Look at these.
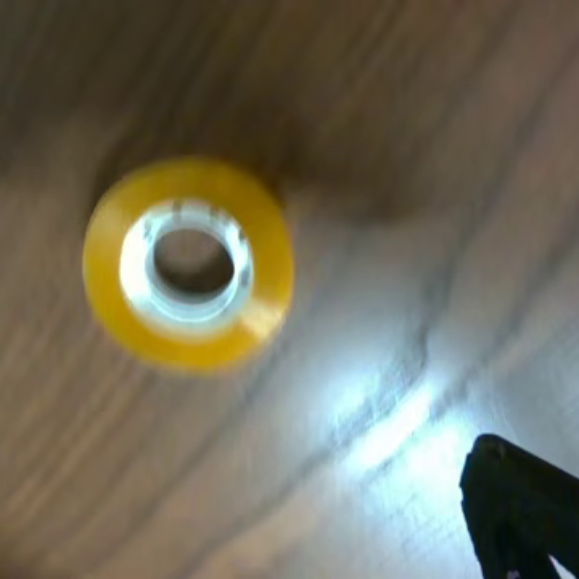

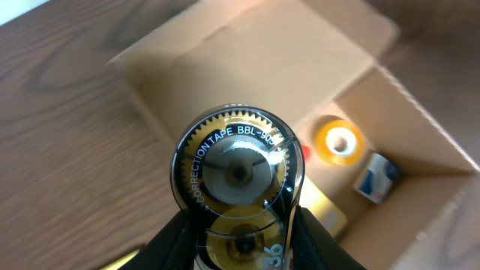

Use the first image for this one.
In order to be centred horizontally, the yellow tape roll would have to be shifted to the right.
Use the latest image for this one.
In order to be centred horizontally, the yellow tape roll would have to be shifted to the left.
